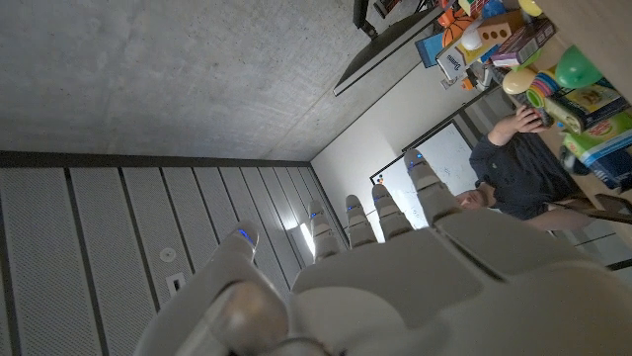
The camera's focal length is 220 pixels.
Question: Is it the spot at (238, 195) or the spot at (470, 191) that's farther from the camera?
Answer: spot at (238, 195)

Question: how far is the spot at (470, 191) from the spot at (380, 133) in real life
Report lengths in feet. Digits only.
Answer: 3.4

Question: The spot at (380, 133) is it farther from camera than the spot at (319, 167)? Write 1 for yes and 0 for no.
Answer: 0

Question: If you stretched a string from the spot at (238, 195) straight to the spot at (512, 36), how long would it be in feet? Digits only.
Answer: 4.9

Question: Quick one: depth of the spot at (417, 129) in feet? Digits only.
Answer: 6.0

